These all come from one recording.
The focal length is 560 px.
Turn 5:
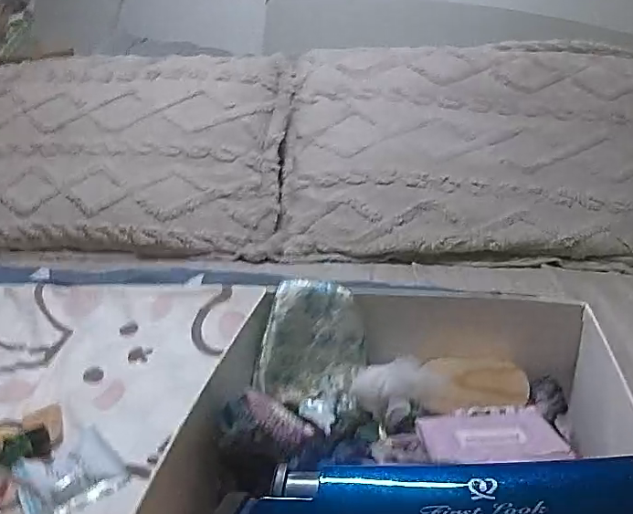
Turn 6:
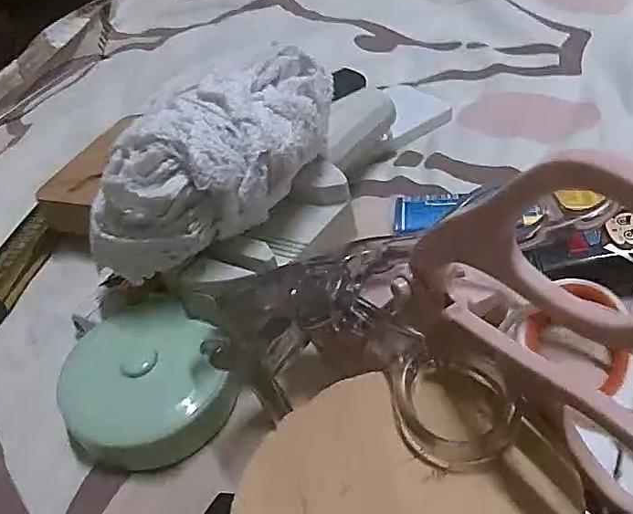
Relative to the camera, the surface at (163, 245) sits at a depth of 144 millimetres.
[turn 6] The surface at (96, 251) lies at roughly 150 millimetres from the camera.
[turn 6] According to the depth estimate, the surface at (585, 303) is 77 millimetres from the camera.
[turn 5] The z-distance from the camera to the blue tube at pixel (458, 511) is 95 millimetres.
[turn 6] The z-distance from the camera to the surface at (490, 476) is 90 millimetres.
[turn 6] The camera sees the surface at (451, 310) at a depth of 113 millimetres.
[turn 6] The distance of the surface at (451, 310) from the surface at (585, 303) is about 38 millimetres.
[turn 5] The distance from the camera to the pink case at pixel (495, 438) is 347 millimetres.
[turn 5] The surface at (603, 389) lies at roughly 339 millimetres from the camera.
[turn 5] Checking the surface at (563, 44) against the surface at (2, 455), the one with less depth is the surface at (2, 455).
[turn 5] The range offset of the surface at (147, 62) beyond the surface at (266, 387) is 563 millimetres.
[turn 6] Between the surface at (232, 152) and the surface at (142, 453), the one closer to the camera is the surface at (142, 453).
